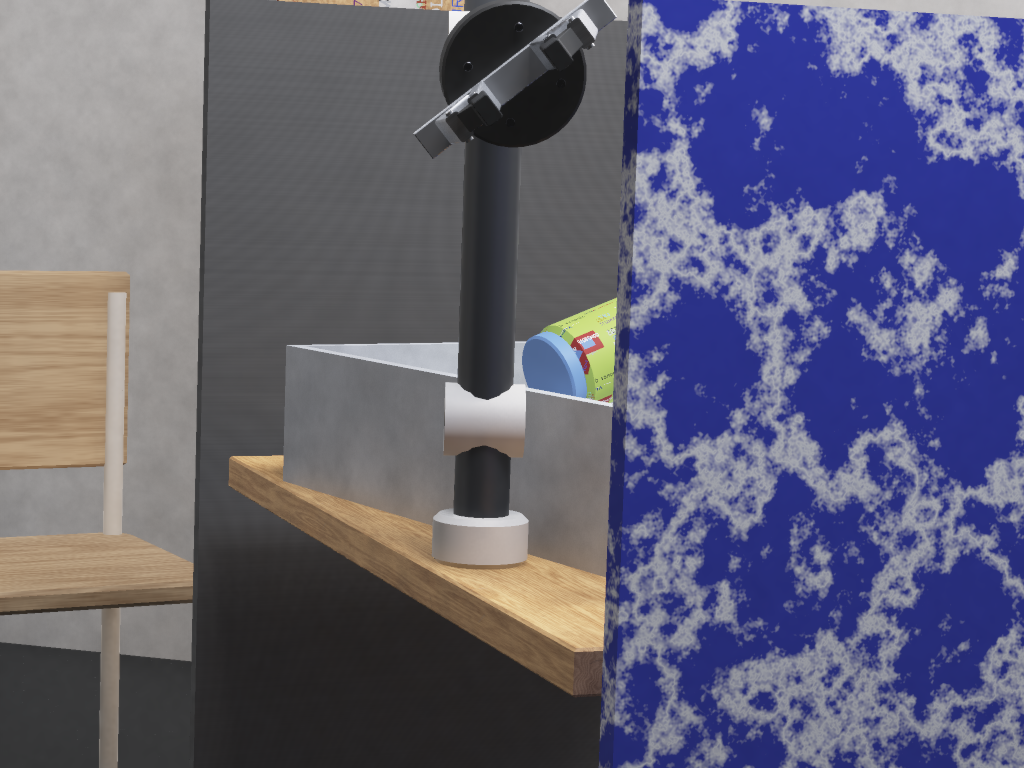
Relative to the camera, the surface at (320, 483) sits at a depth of 1.98 m.
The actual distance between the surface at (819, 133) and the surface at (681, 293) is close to 0.12 m.
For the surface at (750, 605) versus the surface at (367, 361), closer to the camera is the surface at (750, 605).
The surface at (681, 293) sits 1.29 m from the camera.
